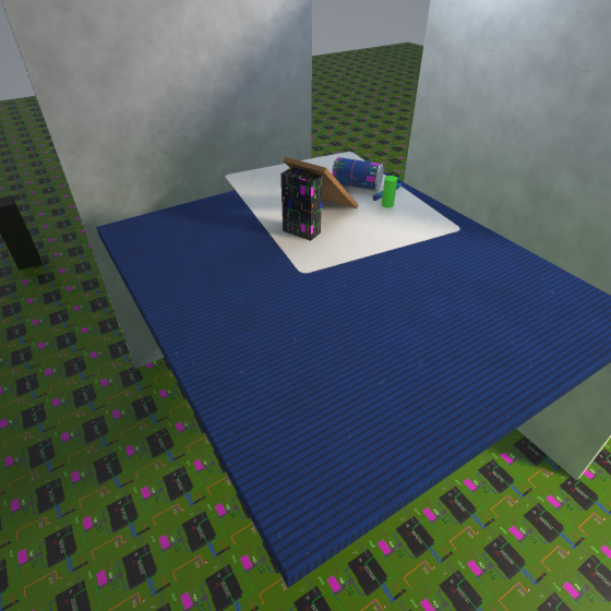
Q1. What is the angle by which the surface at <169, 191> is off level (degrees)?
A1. 90

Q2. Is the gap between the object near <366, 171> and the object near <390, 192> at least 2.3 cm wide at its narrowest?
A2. yep

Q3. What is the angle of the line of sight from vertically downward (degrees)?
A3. 50

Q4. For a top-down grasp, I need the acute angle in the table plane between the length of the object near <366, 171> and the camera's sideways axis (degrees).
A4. 22

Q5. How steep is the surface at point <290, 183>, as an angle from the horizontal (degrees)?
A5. 89

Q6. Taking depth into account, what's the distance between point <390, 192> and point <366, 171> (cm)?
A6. 10.0

